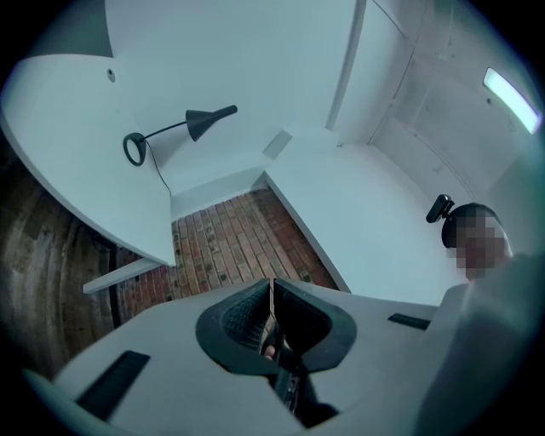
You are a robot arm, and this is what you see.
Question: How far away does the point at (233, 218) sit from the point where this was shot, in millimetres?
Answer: I'd say 798 mm.

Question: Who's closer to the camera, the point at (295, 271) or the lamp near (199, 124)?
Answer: It looks like the lamp near (199, 124) is nearer.

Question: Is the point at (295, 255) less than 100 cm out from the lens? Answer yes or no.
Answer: Yes.

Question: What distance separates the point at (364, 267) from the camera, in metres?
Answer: 0.521 m from the camera.

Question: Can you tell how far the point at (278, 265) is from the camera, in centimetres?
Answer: 65.8 cm from the camera.

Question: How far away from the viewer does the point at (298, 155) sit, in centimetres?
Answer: It's 88.2 cm away.

